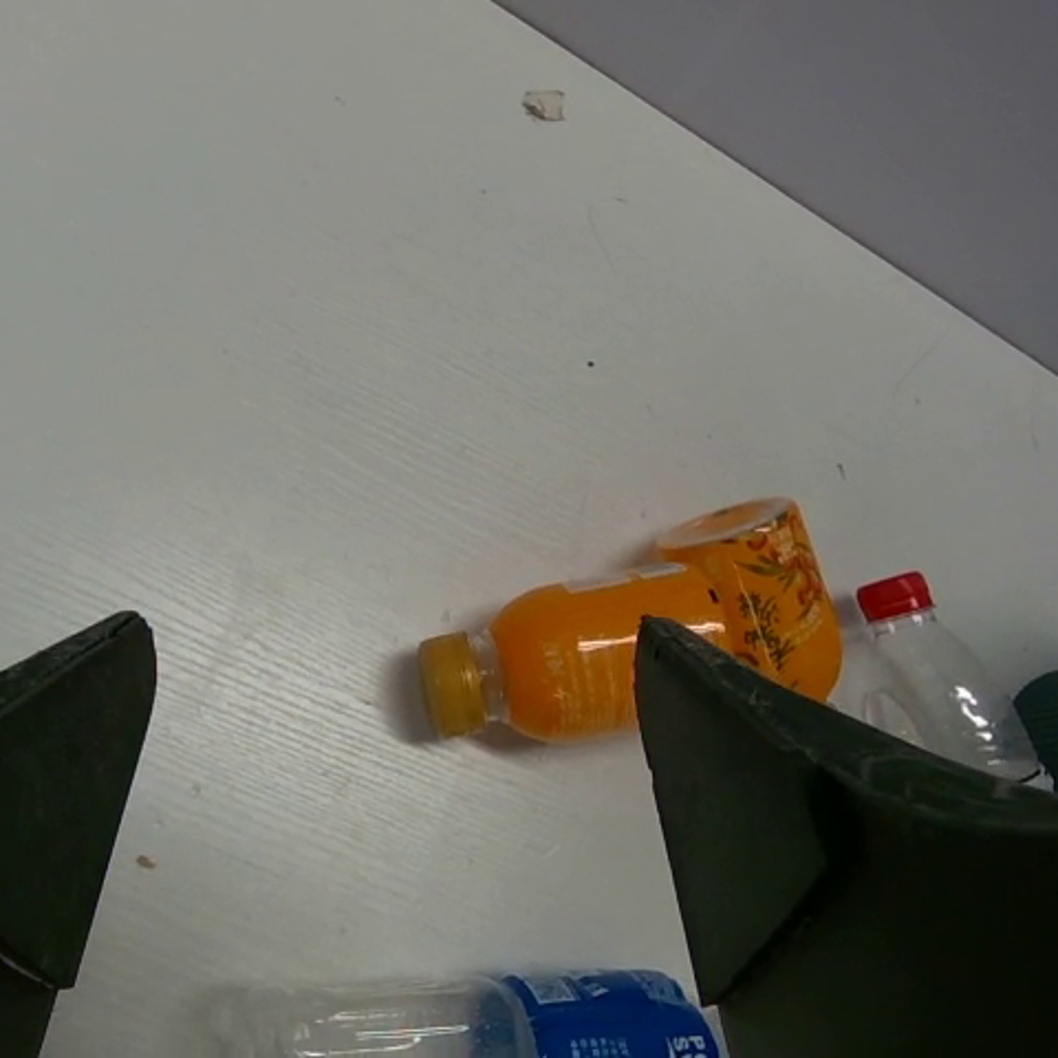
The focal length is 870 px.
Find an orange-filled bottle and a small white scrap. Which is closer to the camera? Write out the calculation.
Orange-filled bottle: pixel (549, 671), depth: about 32.7 cm
Small white scrap: pixel (543, 104), depth: about 49.1 cm
Compare the depths: 32.7 < 49.1
Answer: orange-filled bottle
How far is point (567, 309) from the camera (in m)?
0.45
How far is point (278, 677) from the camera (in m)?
0.35
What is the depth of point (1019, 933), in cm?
5.4
